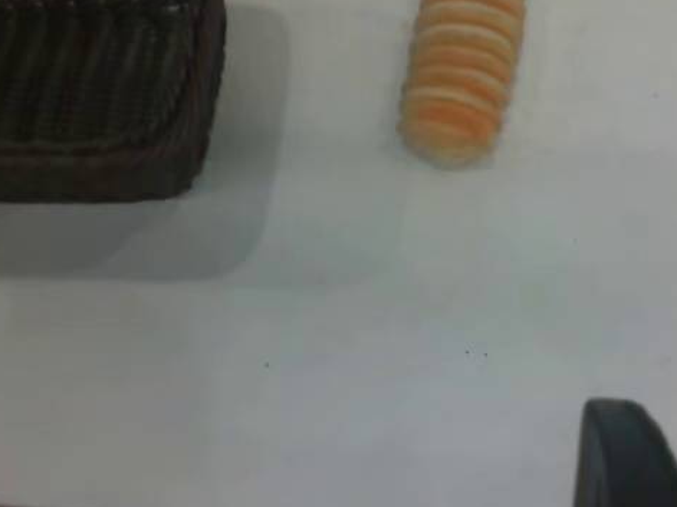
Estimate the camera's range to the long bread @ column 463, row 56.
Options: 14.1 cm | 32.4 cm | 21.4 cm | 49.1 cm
49.1 cm
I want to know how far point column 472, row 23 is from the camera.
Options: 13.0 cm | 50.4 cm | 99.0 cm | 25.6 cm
50.4 cm
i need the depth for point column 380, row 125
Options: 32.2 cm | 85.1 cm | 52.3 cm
52.3 cm
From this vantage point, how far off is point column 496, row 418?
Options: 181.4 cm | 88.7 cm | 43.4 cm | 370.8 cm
43.4 cm
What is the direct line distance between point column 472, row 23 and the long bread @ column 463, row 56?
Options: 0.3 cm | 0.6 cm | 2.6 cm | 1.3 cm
2.6 cm
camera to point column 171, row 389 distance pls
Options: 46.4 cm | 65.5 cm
46.4 cm
